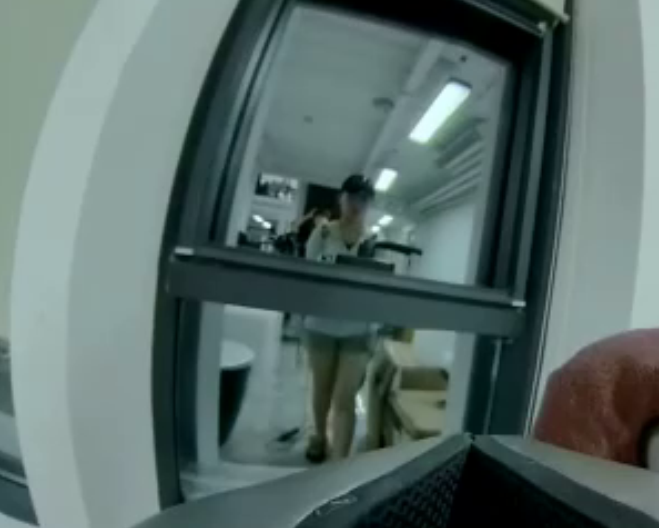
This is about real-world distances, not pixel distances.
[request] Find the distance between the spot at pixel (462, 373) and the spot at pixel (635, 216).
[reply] 694 mm.
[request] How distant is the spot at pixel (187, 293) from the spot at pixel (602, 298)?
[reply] 759 mm.
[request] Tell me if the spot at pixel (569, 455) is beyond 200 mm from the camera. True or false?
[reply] False.
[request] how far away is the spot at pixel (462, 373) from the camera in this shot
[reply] 934 mm.
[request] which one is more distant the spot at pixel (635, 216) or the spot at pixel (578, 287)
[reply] The spot at pixel (578, 287).
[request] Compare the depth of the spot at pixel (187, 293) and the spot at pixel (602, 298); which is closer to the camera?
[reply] The spot at pixel (602, 298).
